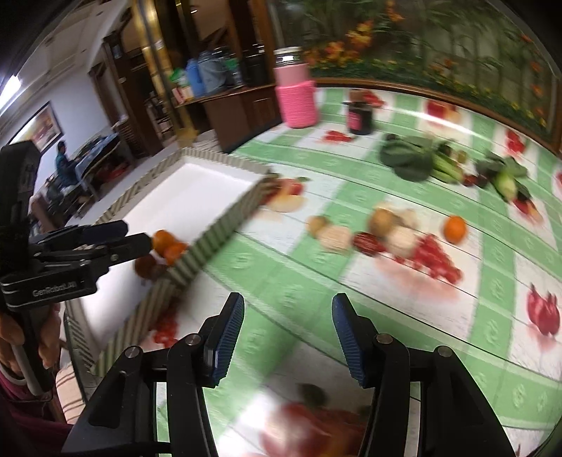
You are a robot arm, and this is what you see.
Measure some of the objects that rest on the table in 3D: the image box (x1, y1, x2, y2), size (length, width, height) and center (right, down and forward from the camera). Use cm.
brown potato: [368, 208, 397, 238]; [2.5, 1.6, 3.7]; [9.4, 0.1, 18.8] cm
brown potato: [306, 216, 330, 238]; [2.1, 1.8, 1.9]; [3.7, -0.1, 21.9] cm

